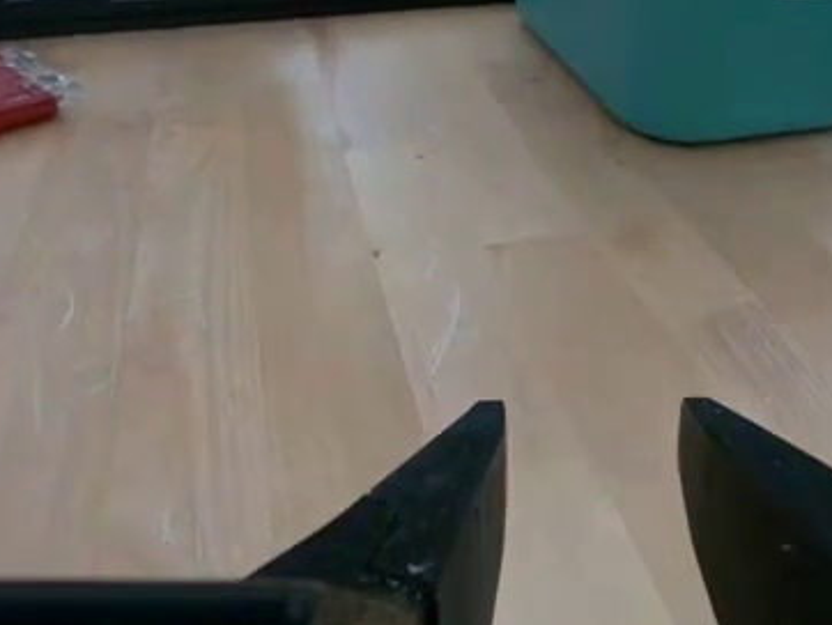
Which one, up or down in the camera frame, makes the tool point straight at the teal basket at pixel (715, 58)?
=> up
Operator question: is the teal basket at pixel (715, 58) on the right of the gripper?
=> yep
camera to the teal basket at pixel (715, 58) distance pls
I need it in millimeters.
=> 347 millimetres
